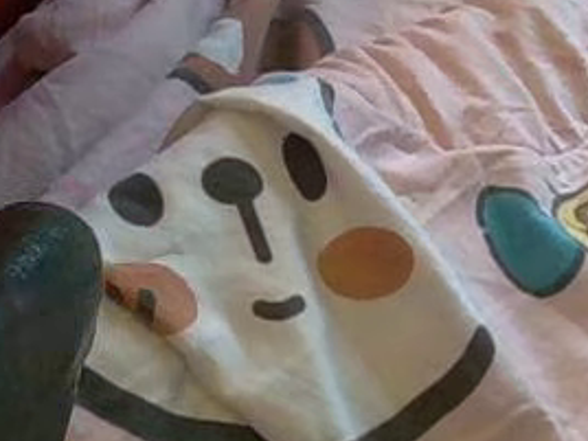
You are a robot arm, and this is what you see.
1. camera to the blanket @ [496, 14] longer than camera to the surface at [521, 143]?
Yes
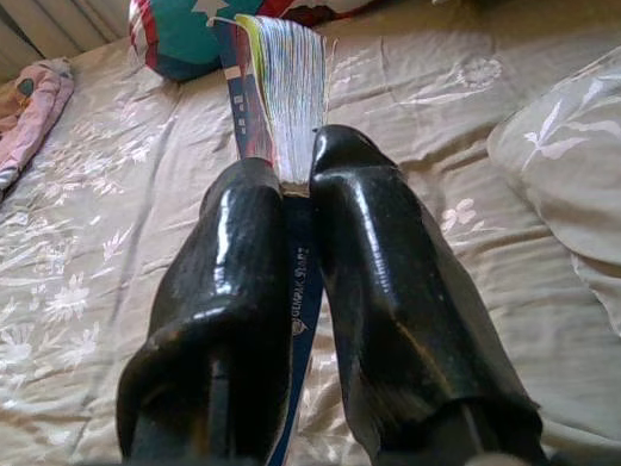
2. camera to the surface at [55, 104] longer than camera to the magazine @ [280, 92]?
Yes
